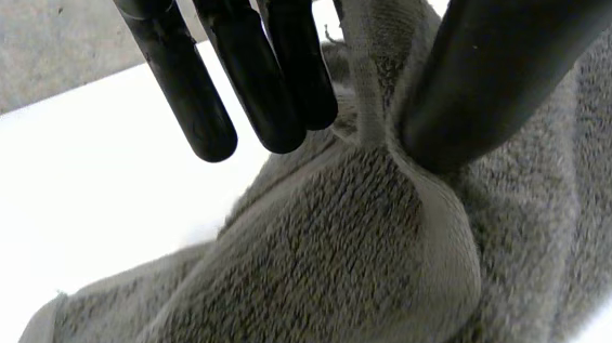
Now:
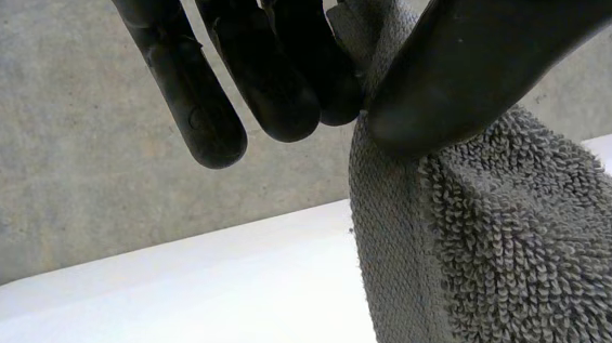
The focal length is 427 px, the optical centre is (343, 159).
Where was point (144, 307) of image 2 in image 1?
out of view
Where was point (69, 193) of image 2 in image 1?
out of view
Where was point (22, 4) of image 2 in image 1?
out of view
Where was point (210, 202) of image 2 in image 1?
[57, 57]
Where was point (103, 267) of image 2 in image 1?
out of view
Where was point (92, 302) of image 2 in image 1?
out of view
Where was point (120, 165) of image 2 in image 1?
out of view
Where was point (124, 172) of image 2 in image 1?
out of view
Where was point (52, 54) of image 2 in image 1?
out of view
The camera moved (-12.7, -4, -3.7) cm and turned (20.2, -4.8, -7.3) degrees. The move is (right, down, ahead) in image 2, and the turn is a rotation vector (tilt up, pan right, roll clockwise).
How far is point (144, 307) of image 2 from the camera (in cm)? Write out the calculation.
Match in image 1: out of view, so can't triangulate
Depth ~ 42.5 cm
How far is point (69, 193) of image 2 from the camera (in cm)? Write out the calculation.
Match in image 1: out of view, so can't triangulate
Depth ~ 60.3 cm
